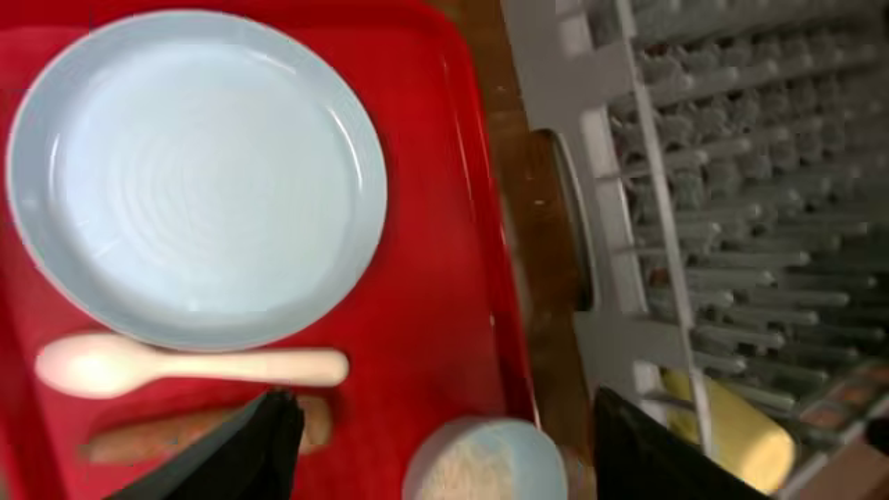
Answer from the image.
1. Want the plate at pixel <196, 167> farther from the image centre? Push it from which side, right or left?
right
2. Does the right half of the photo contain more or less of the plate at pixel <196, 167> than the left half?
less
